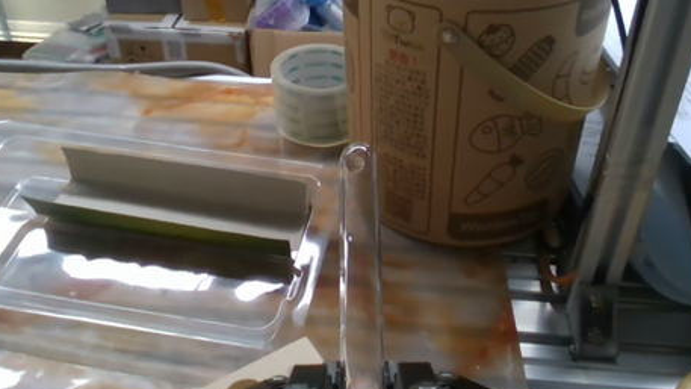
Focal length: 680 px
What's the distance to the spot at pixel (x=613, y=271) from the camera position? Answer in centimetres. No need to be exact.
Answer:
~47 centimetres.
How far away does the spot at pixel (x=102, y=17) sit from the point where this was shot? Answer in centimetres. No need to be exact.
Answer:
~220 centimetres.
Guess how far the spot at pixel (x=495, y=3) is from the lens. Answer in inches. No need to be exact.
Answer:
~16 inches.
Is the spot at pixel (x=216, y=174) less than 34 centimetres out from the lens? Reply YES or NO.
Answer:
NO.
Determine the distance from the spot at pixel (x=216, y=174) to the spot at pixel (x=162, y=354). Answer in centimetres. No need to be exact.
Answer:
~16 centimetres.
